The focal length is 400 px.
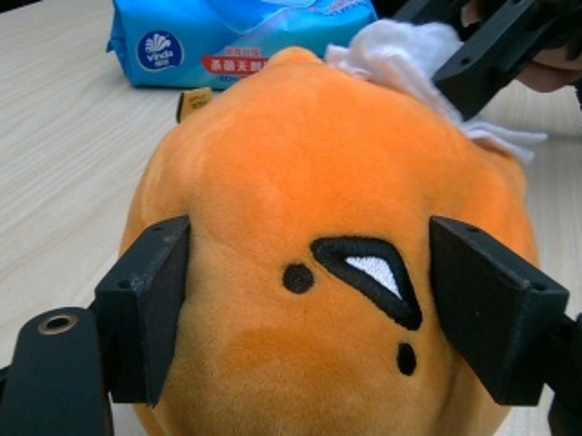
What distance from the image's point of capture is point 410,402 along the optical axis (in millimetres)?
80

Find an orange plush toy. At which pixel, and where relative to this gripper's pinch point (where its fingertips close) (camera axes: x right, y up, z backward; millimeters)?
(317, 180), offset (1, 16, 27)

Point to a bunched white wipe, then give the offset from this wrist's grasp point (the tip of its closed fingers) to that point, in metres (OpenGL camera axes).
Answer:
[397, 46], offset (0.032, 0.068, -0.025)

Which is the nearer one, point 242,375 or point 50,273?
point 242,375

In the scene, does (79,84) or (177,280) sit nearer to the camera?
(177,280)

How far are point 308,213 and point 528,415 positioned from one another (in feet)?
0.355

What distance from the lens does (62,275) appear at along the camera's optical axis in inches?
6.90

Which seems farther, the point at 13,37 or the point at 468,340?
the point at 13,37

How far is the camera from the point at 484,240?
0.274ft

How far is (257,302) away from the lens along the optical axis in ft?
0.263

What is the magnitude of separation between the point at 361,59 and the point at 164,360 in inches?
4.59

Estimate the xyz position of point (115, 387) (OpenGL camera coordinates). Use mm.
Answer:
(-31, -30, -68)

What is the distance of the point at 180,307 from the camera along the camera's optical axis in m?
0.083

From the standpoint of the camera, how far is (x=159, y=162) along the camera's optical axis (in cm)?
9.9

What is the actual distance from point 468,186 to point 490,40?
0.199 ft

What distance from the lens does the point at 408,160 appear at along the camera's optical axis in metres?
0.096

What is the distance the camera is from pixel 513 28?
0.133m

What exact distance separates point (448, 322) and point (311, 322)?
0.031 metres

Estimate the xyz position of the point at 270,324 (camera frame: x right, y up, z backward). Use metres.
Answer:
(-0.004, -0.021, -0.079)
